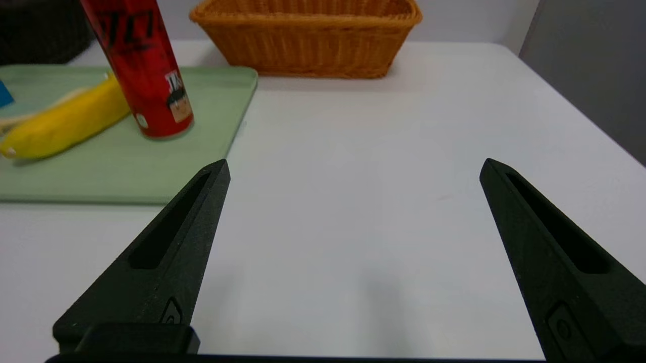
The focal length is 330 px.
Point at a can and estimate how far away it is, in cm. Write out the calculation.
Pixel: (126, 21)
Endpoints: (115, 73), (171, 48)
Span in the image = √((171 − 115)² + (73 − 48)²) = 61 px
True span ≈ 5.3 cm
Depth = focal length × true span / span in the image = 330 × 5.3 / 61 = 28.7 cm
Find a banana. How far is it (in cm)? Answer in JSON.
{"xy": [72, 121], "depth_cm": 31.6}
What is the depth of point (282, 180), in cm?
29.1
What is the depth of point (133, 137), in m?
0.337
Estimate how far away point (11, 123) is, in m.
0.348
